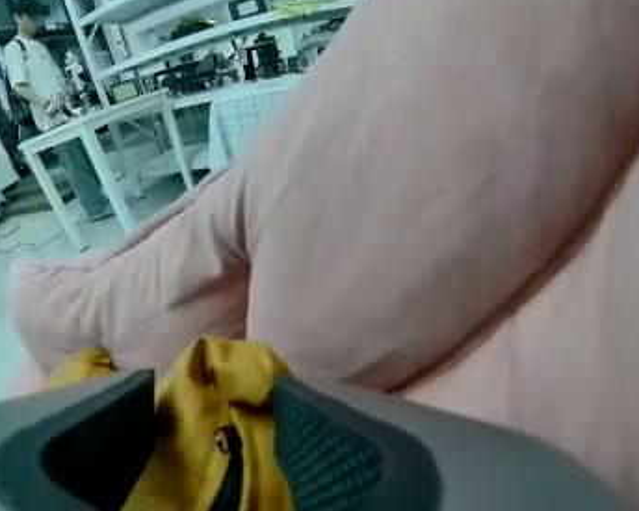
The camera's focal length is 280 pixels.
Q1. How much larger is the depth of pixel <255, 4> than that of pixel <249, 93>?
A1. 43.1 centimeters

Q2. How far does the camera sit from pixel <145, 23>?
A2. 157.8 centimeters

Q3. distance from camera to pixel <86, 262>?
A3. 24.9 centimeters

